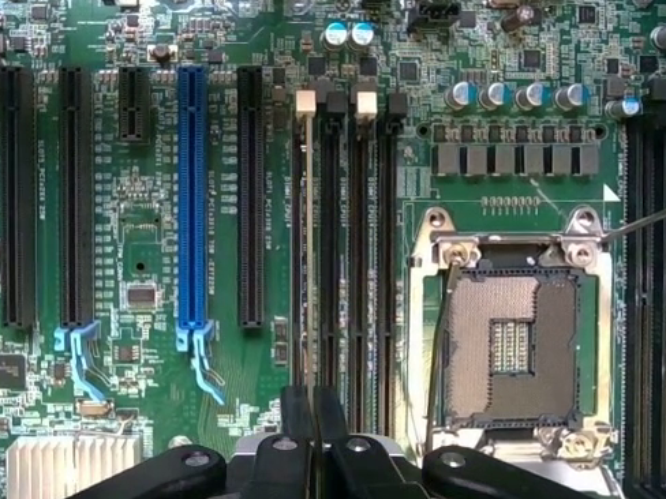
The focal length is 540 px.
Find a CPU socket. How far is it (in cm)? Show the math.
Pixel: (508, 341)
Edge pixels: (510, 270), (510, 426)
Size in the image = 426 - 270 = 156 px
Physical size ≈ 5.7 cm
Depth = focal length × physical size / size in the image = 540 × 5.7 / 156 = 19.7 cm
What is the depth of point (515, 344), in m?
0.197
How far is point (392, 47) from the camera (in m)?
0.195
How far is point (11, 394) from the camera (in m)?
0.192
